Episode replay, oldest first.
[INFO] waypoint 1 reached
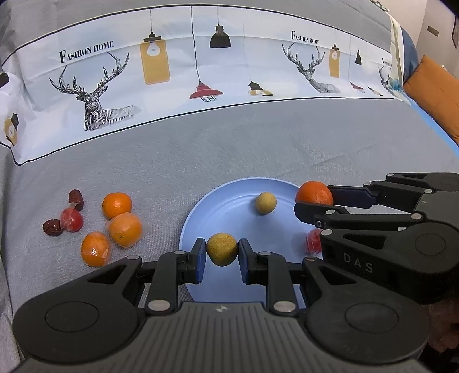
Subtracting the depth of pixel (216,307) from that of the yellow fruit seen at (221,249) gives 8.8 cm.
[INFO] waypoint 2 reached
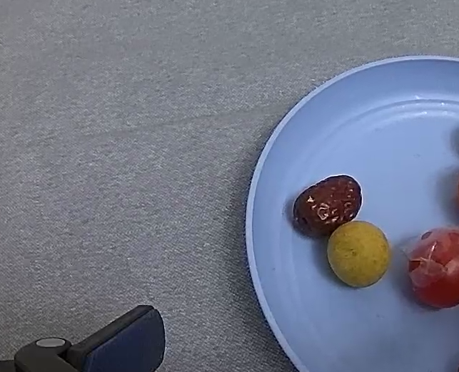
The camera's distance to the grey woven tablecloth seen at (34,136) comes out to 27.5 cm.
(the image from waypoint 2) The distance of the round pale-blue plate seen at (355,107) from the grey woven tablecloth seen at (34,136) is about 17.0 cm.
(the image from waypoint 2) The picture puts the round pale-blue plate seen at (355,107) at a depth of 25.7 cm.
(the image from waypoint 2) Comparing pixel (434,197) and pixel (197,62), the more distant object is pixel (197,62).
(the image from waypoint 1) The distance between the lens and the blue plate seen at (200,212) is 24.6 cm.
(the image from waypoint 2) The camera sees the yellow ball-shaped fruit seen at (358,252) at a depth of 21.0 cm.
